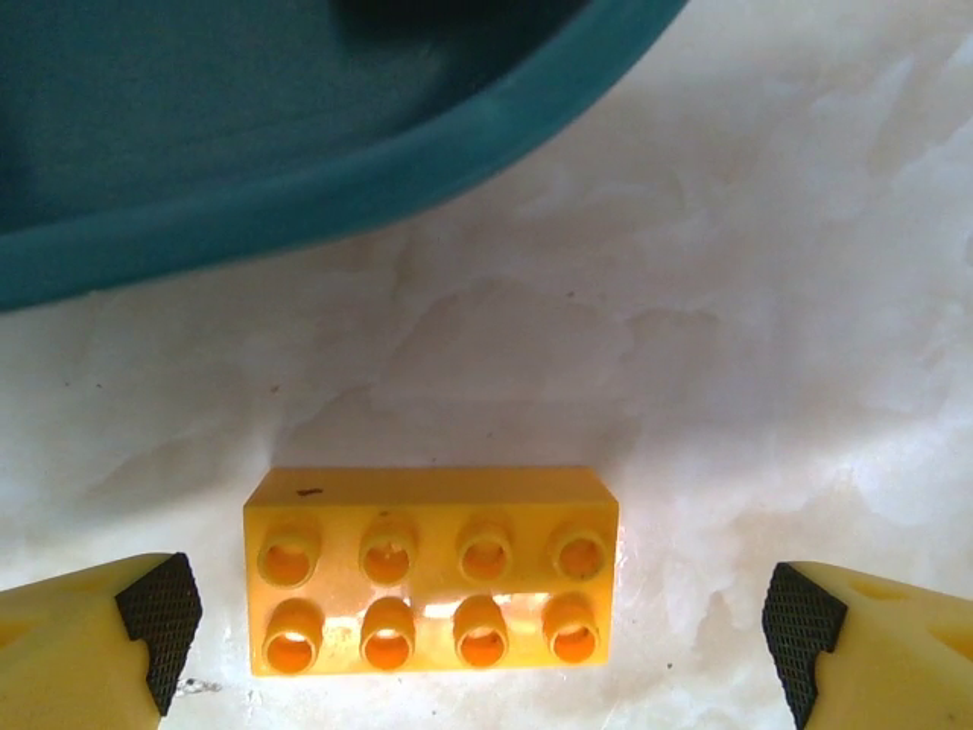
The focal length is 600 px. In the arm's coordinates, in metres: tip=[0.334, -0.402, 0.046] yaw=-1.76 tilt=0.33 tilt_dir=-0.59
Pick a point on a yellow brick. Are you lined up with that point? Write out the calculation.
Yellow brick: at (429, 571)
Going straight down, the gripper lands at: (476, 568)
Gap right in the picture ≈ -0.008 m
Gap up in the picture ≈ -0.002 m
Picture right, in the arm's axes = (cos(yaw), sin(yaw)) = (cos(-1.76), sin(-1.76)) = (-0.188, -0.982)
Picture up, in the arm's axes = (-sin(yaw), cos(yaw)) = (0.982, -0.188)
Move = gap right × picture right + gap up × picture up = -0.008 × (-0.188, -0.982) + (-0.002) × (0.982, -0.188) = (0.000, 0.008) m
Goal = tip + move = (0.334, -0.402) + (0.000, 0.008) = (0.334, -0.394) m
Distance to move = √(0.000² + 0.008²) = 0.008 m
Lined up (within 0.02 m)? 0.008 < 0.02, so yes
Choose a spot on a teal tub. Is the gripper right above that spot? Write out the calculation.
Teal tub: at (230, 152)
Going straight down, the gripper lands at: (476, 568)
Gap right in the picture ≈ -0.041 m
Gap up in the picture ≈ 0.070 m
Picture right, in the arm's axes = (cos(yaw), sin(yaw)) = (cos(-1.76), sin(-1.76)) = (-0.188, -0.982)
Picture up, in the arm's axes = (-sin(yaw), cos(yaw)) = (0.982, -0.188)
Move = gap right × picture right + gap up × picture up = -0.041 × (-0.188, -0.982) + 0.070 × (0.982, -0.188) = (0.076, 0.027) m
Goal = tip + move = (0.334, -0.402) + (0.076, 0.027) = (0.410, -0.375) m
Distance to move = √(0.076² + 0.027²) = 0.081 m
Lined up (within 0.02 m)? 0.081 ≥ 0.02, so no
